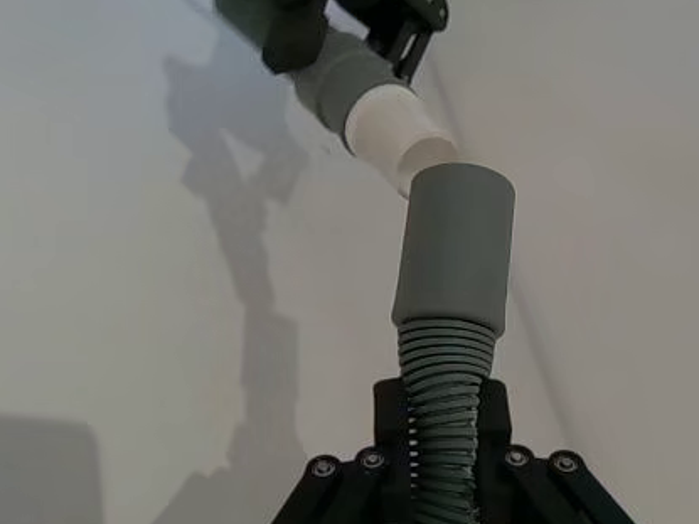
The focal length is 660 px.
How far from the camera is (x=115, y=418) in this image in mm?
218

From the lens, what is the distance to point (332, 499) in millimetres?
148

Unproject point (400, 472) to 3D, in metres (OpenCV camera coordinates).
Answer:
(0.012, 0.049, 0.152)

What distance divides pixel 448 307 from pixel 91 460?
0.121 meters

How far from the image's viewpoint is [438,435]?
0.507ft

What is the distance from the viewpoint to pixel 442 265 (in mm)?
170

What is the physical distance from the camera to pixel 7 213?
237 mm

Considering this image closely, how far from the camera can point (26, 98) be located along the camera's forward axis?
270 mm

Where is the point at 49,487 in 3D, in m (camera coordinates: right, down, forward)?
(-0.084, 0.064, 0.190)

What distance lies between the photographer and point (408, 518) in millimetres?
146

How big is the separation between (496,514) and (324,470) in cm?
4.1

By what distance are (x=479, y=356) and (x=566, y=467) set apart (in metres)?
0.034

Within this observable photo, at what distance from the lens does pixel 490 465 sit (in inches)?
5.87

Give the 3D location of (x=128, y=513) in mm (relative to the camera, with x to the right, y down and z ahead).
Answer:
(-67, 77, 202)

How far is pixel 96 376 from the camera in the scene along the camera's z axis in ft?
0.731

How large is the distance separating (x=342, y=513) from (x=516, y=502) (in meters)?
0.039
